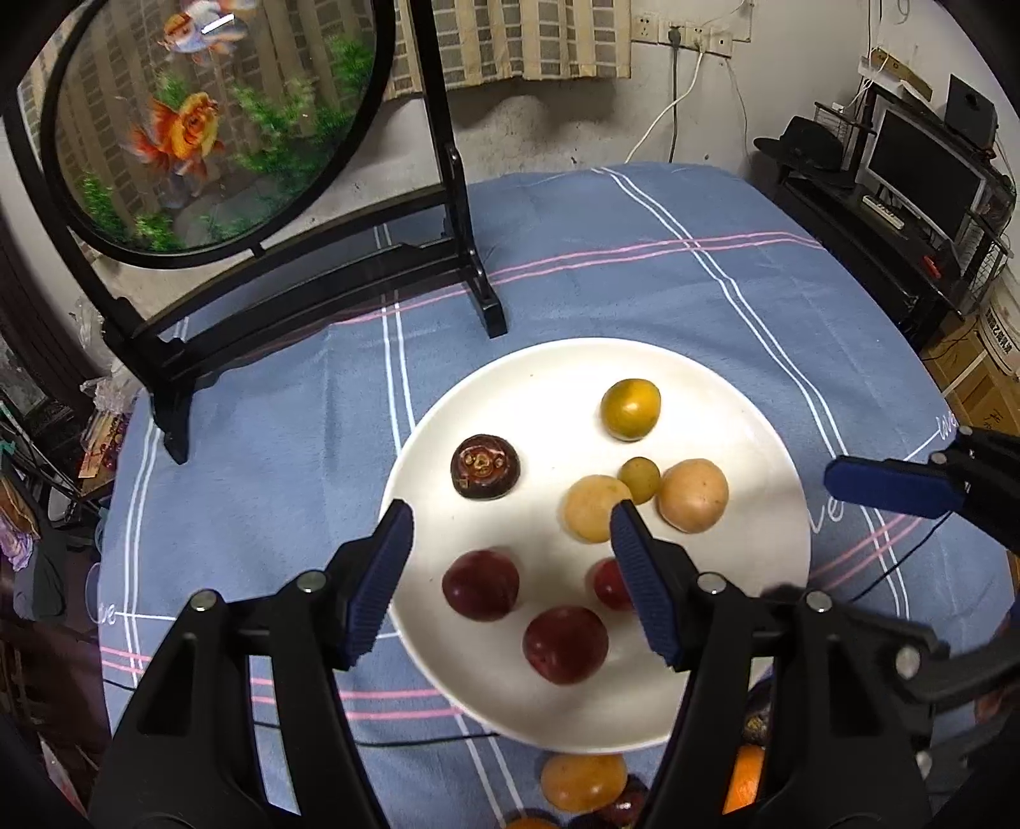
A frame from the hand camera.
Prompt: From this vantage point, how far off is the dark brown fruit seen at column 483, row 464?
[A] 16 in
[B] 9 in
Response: B

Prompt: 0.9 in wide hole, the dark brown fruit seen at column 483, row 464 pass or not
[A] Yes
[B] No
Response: B

